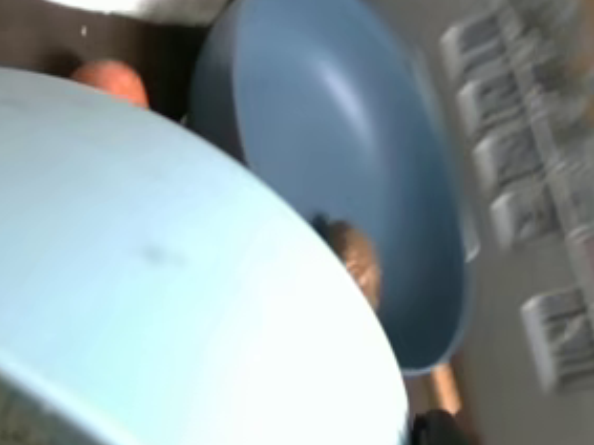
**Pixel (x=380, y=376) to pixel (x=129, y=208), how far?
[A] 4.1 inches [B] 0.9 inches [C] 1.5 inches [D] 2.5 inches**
C

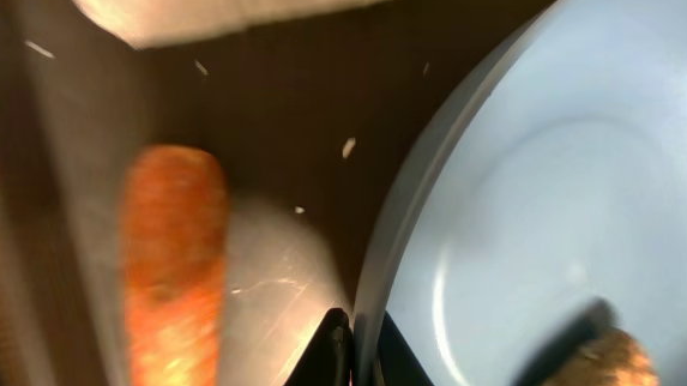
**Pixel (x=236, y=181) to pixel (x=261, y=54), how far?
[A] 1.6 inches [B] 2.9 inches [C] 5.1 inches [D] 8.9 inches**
A

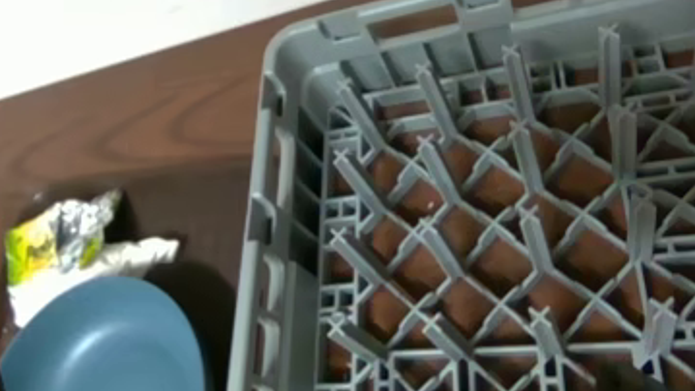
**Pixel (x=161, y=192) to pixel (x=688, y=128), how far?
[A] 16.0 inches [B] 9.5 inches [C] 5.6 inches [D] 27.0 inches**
A

